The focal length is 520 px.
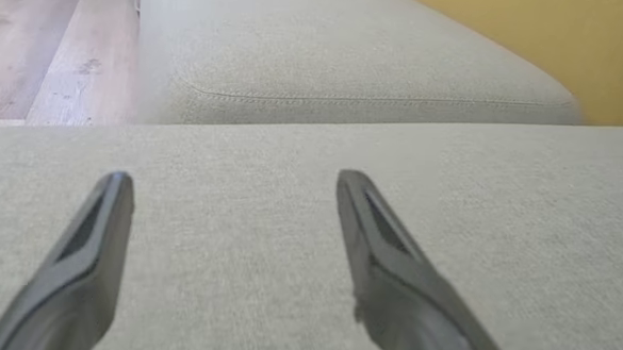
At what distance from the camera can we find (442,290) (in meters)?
0.079

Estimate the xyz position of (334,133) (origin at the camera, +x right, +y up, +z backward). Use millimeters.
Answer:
(17, 33, -407)

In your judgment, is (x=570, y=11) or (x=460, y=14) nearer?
(x=570, y=11)

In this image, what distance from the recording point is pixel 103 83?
1328 millimetres

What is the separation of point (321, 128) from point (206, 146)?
110mm

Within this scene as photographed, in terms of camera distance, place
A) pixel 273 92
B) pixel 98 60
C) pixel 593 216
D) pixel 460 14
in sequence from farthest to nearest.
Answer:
1. pixel 98 60
2. pixel 460 14
3. pixel 273 92
4. pixel 593 216

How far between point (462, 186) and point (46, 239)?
0.800 feet

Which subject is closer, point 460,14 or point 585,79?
point 585,79

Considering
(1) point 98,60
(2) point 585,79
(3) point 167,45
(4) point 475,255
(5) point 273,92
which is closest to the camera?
(4) point 475,255

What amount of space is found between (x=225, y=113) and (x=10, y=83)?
0.990 meters

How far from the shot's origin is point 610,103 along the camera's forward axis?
733mm

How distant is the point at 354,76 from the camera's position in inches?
24.11

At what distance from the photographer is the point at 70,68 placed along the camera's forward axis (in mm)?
1374

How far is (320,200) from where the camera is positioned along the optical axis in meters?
0.298

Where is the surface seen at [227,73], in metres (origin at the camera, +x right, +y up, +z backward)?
(-0.095, 0.115, -0.573)

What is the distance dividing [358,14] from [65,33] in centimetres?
125.1

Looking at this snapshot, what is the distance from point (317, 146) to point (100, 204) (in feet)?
0.927

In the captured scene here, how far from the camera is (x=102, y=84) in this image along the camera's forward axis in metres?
1.314

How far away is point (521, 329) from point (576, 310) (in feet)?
0.113

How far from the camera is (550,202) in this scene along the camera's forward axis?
0.338 metres

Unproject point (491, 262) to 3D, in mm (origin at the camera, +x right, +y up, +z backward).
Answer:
(87, -42, -272)

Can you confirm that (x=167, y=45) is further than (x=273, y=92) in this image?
Yes

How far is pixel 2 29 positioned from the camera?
62.88 inches
